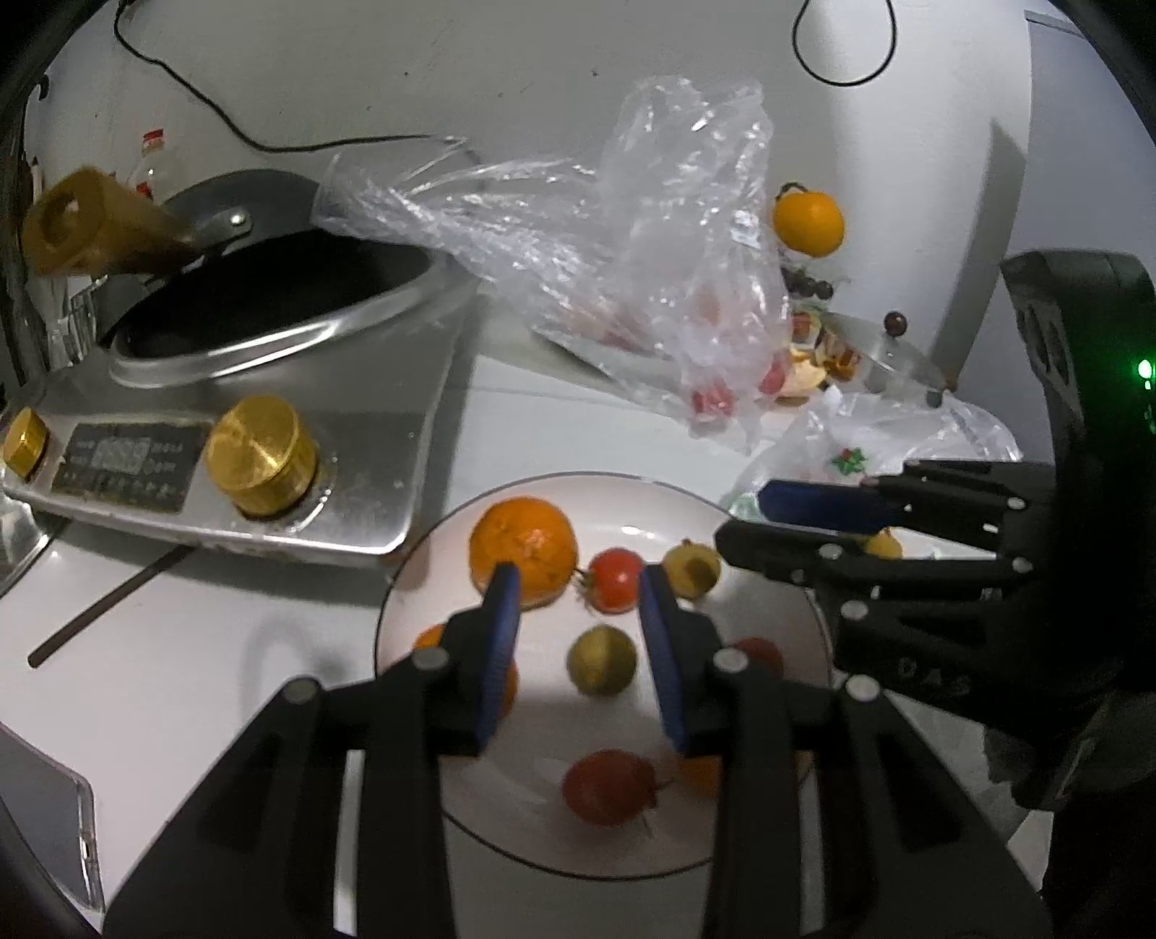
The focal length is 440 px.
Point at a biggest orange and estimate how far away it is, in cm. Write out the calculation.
Location: (527, 533)
Edges: (472, 530), (574, 571)
Size in the image = sqrt((574 - 472)^2 + (571 - 530)^2) = 110 px
Actual size: about 4.4 cm
Distance = focal length * actual size / size in the image = 440 * 4.4 / 110 = 17.6 cm
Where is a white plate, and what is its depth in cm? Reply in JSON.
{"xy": [503, 797], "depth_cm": 11.7}
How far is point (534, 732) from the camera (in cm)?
14.2
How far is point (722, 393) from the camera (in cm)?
31.7
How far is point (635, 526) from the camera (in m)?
0.21
